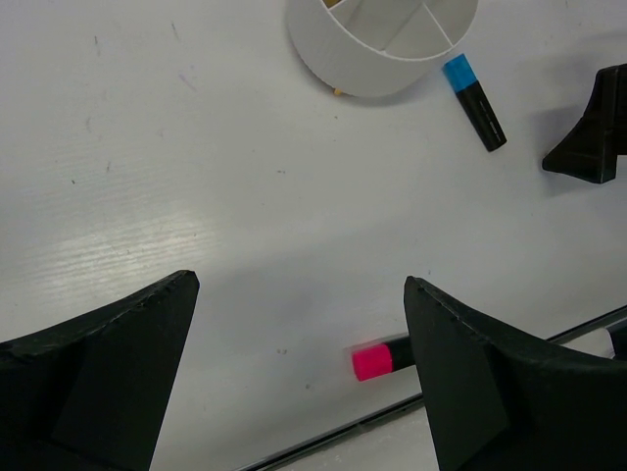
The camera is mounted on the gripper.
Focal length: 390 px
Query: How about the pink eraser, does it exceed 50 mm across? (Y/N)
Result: N
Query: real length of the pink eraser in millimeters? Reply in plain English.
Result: Around 36 mm long.
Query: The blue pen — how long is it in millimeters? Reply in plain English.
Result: I make the blue pen about 103 mm.
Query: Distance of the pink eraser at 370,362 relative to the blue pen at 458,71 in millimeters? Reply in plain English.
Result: Estimated: 305 mm.
